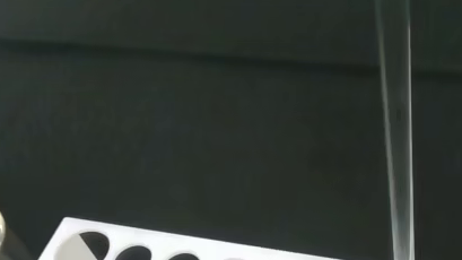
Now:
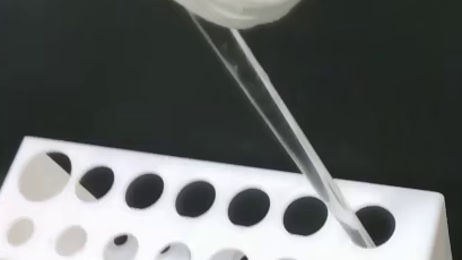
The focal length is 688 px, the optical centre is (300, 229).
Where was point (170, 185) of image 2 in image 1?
out of view
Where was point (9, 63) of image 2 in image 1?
[37, 161]
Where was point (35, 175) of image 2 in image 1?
[69, 253]
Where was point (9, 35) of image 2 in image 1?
[40, 136]
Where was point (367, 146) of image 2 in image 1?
[383, 249]
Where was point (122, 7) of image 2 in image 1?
[152, 118]
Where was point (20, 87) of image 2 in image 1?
[47, 183]
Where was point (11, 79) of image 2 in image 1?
[38, 175]
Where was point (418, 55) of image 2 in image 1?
[430, 172]
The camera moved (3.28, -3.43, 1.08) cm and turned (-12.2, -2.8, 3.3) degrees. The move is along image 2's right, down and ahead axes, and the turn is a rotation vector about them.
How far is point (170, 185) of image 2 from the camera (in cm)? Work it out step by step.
Same point in image 1: out of view, so can't triangulate
Depth ≈ 34.9 cm
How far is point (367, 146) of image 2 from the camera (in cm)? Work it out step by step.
Same point in image 1: (383, 249)
Lens distortion: small
Without the rotation = (383, 249) rotated by (12.2, 2.8, -3.3) degrees = (416, 95)
Disparity in y = 95 − 146 = -51 px
Pixels from centre = 95 − 229 = -134 px
Depth = (focal length × move down − pixels from centre × move ahead) ÷ disparity = (688 × (-3.43) − (-134) × 1.08) ÷ (-51) = (-2359.84 − (-144.72)) ÷ (-51) = -2215.12 ÷ (-51) = 43.4 cm
